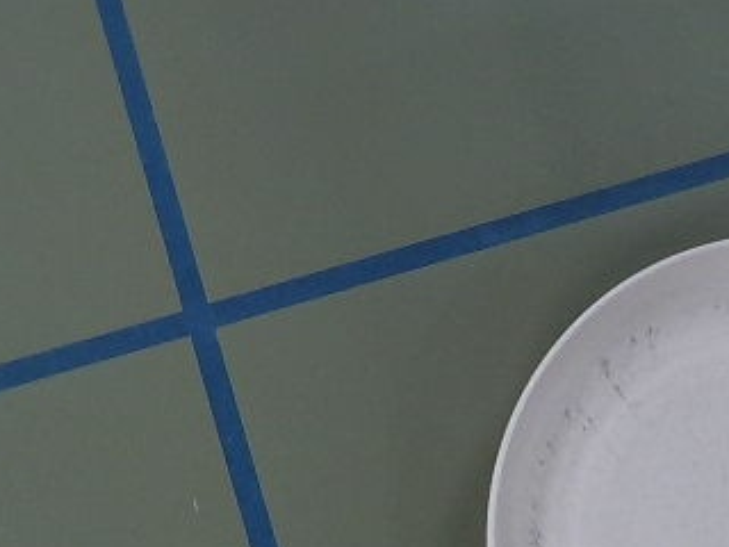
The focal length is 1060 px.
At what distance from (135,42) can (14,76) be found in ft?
0.163

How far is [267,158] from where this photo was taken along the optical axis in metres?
0.425

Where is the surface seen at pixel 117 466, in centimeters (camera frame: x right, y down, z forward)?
(-9.4, 7.3, 39.7)

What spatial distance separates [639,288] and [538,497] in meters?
0.087

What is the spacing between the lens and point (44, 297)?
40.8 centimetres

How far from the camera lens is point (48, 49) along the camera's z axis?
42.7 cm

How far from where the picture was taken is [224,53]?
1.415ft

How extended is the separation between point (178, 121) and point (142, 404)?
0.113 m

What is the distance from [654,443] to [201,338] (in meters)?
0.179

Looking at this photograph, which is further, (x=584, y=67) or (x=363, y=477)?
(x=584, y=67)

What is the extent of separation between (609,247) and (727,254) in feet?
0.152

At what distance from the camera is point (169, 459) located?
1.309ft

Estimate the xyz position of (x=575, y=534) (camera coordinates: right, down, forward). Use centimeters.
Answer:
(8.0, 9.9, 39.8)

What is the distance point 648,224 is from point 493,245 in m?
0.063

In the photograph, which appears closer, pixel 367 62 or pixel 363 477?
pixel 363 477

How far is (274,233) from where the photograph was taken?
1.375ft

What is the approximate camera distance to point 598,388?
0.406 metres

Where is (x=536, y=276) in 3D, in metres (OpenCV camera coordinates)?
(0.068, 0.002, 0.424)

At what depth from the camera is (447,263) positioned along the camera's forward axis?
422mm

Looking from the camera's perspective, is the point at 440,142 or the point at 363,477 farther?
the point at 440,142

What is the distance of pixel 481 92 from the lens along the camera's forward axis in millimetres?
436
